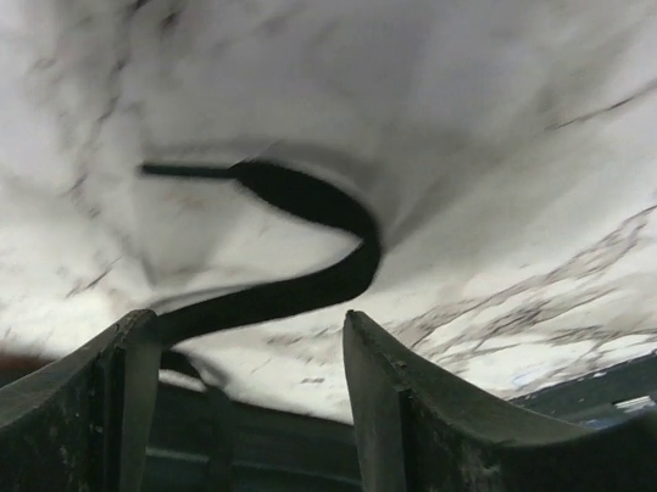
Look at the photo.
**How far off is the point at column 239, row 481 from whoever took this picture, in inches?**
9.4 inches

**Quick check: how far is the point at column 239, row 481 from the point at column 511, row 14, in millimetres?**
224 millimetres

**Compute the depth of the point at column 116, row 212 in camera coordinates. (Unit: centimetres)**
12.0 centimetres

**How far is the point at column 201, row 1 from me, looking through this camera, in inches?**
3.0 inches

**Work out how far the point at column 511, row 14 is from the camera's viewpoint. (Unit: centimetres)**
8.2 centimetres

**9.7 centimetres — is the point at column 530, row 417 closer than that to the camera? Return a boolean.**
true

